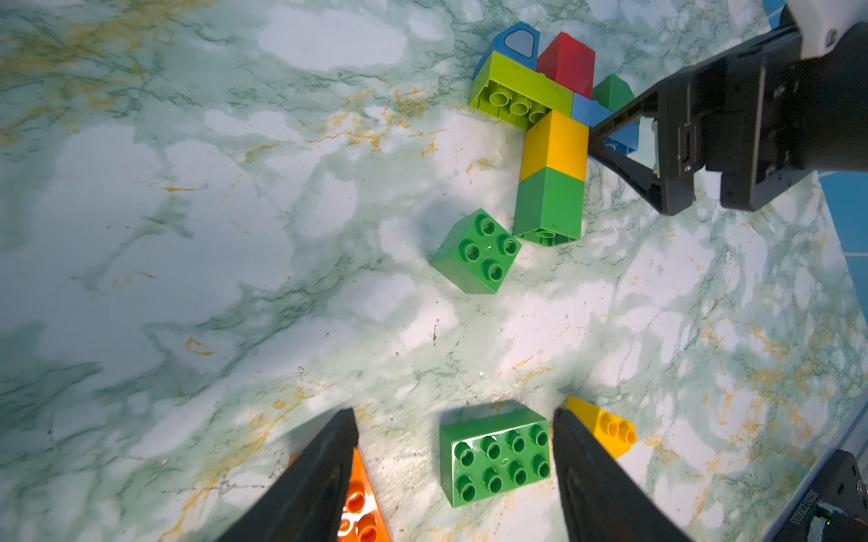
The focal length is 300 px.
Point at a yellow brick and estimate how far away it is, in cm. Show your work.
Pixel: (556, 140)
Endpoints: (524, 144), (587, 148)
Apparent span = sqrt((587 - 524)^2 + (148 - 144)^2) = 63 px
Real span ≈ 4.1 cm
Distance from the camera = focal length * real span / apparent span = 300 * 4.1 / 63 = 19.5 cm
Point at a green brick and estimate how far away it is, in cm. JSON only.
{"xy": [492, 450], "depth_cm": 17.1}
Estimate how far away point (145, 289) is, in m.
0.139
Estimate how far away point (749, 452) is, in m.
0.279
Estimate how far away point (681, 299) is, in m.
0.269
